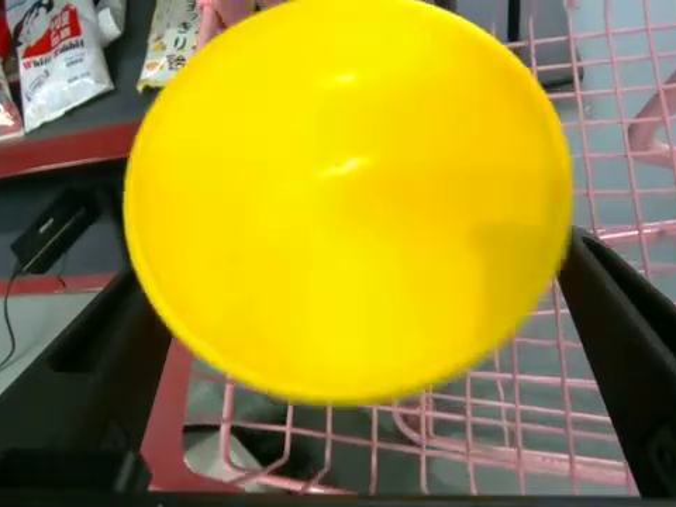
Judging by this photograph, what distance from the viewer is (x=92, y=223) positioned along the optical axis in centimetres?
103.2

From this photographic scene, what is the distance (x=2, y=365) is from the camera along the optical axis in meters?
1.11

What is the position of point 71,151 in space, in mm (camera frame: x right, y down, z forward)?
(-338, -129, 578)

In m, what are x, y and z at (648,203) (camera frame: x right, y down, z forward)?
(0.556, -0.090, 0.833)

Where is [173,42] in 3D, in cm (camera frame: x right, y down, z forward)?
(-18.1, -23.1, 50.4)

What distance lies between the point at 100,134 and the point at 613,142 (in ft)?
2.88

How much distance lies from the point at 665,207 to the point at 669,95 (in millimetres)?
471

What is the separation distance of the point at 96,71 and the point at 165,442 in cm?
51.9

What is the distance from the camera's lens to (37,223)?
3.376 feet

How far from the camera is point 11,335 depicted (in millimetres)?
1121

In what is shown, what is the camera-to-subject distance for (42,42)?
55.5 cm

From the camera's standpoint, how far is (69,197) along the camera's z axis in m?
1.04

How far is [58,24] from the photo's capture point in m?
0.55

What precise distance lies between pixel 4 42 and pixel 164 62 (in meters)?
0.25

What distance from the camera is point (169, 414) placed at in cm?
17.4

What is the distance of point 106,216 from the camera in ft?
3.33

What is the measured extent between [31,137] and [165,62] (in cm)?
22.0

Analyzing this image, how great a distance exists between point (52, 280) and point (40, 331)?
0.16 meters
